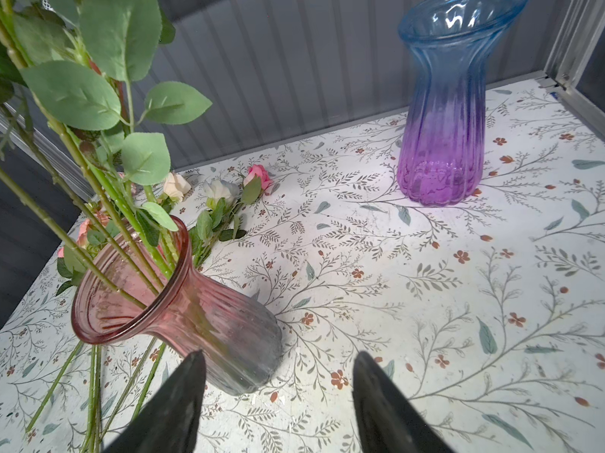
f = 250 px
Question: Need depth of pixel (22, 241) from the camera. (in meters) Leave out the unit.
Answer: 0.598

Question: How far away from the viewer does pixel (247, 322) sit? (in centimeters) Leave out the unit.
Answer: 25.6

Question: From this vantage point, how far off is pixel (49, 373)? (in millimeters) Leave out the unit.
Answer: 404

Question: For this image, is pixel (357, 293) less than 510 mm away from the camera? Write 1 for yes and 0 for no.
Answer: 1

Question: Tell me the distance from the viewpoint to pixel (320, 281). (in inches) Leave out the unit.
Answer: 14.7

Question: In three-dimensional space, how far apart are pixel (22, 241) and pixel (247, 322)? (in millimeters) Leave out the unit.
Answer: 760

